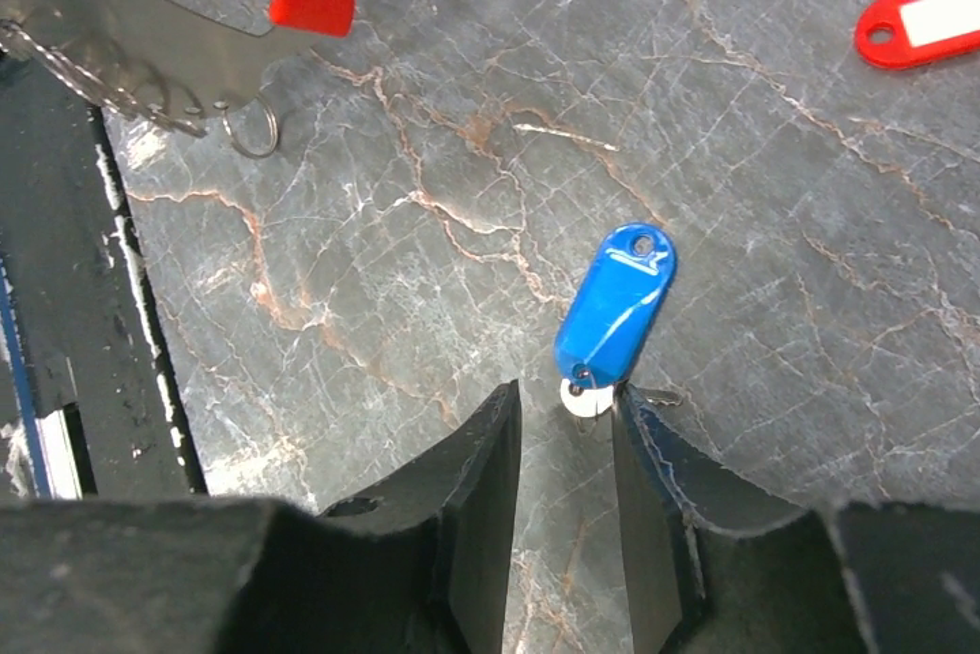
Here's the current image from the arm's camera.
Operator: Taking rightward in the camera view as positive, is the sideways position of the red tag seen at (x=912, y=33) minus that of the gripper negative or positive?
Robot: positive
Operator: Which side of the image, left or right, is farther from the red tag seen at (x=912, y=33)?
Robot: left
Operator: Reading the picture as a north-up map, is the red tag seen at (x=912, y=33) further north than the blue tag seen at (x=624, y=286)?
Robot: yes
